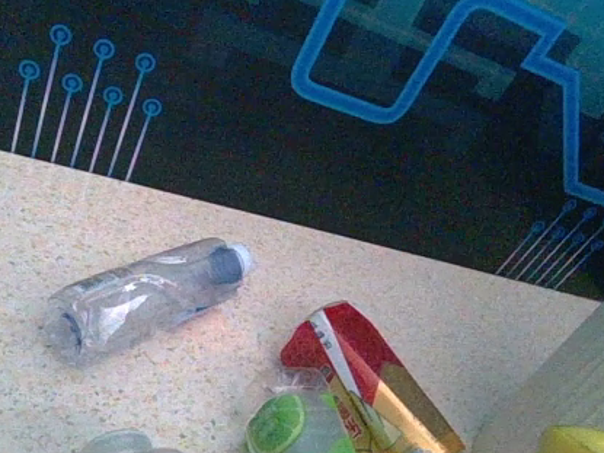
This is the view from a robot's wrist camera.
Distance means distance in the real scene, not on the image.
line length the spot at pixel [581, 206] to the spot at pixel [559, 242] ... 2.3 in.
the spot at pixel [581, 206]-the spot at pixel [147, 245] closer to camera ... The spot at pixel [147, 245].
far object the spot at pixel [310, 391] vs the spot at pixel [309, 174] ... The spot at pixel [309, 174].
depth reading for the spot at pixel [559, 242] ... 30.4 in.
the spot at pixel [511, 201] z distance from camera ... 27.7 in.
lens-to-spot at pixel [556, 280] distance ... 32.3 in.
